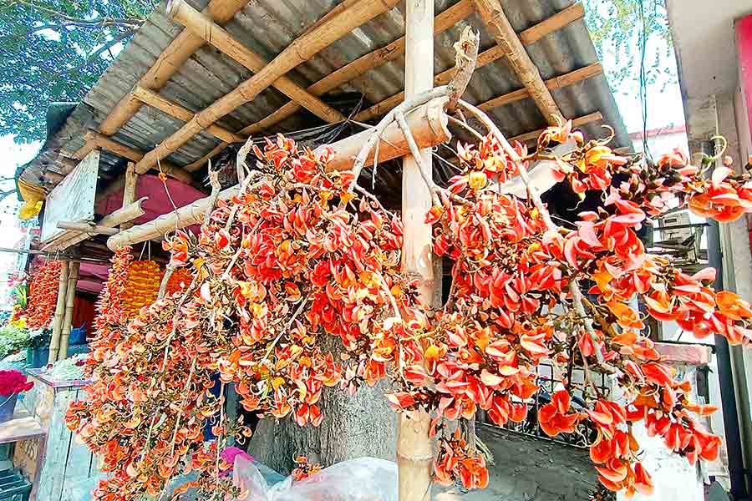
The dry tree branch at x=540, y=208 is how far from the camera? Looks like 3.3 ft.
camera to the wooden plank at x=248, y=58 distance pls 7.2 ft, roughly.
is the wooden stick at x=342, y=159 nearer to camera compared to pixel x=117, y=421
(Y/N) N
